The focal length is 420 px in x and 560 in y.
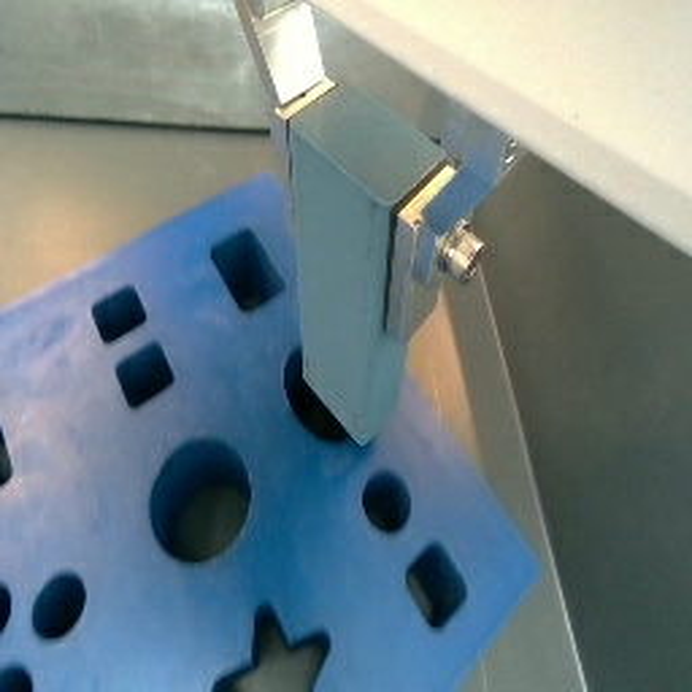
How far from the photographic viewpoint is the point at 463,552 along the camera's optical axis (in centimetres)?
18.8

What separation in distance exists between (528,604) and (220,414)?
0.183 metres

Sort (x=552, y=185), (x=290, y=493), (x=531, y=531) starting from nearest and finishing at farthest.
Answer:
(x=290, y=493), (x=531, y=531), (x=552, y=185)

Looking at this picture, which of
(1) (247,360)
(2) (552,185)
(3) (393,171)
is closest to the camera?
(3) (393,171)

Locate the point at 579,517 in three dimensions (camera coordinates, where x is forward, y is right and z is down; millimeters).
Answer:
(231, 134, 71)

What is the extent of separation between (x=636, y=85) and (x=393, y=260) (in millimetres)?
67

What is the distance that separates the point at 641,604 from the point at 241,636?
0.605 feet

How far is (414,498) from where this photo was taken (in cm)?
19.6

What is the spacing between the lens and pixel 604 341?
22.9cm

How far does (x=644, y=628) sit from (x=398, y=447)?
130mm

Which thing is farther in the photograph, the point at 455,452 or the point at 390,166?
the point at 455,452

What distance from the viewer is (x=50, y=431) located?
18.9 cm

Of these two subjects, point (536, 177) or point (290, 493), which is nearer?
point (290, 493)

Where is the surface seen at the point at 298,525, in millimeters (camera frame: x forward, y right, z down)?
(185, -17, 59)

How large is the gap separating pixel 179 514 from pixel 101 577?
0.199ft

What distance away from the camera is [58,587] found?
0.556ft

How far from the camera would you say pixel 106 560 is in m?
0.170

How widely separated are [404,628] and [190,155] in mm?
306

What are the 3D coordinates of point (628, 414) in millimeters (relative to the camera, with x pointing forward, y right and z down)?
(213, 148, 26)

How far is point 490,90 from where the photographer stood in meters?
0.072

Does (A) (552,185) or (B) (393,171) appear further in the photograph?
(A) (552,185)

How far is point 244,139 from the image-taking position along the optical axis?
0.359 m

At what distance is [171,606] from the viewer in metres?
0.166
